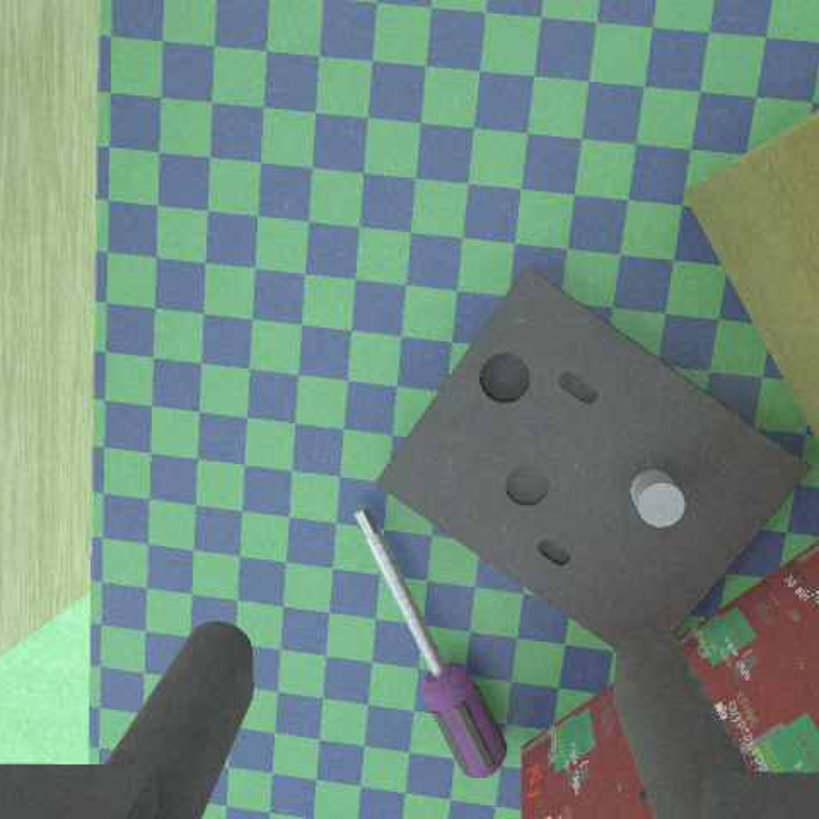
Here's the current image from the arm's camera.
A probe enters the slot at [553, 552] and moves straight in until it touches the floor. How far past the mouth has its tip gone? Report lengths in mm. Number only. 4
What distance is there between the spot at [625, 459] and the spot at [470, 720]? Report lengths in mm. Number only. 109
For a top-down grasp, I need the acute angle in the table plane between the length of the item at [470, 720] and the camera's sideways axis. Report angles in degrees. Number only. 64
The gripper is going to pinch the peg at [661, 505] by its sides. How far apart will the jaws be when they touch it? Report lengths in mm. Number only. 15
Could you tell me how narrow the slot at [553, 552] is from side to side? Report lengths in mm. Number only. 6
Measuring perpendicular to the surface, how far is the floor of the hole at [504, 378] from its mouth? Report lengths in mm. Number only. 10
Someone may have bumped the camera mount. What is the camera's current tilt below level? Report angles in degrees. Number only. 77
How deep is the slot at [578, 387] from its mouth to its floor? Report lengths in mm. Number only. 4
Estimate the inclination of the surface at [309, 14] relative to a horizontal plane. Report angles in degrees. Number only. 0
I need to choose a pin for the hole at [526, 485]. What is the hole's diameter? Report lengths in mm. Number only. 15
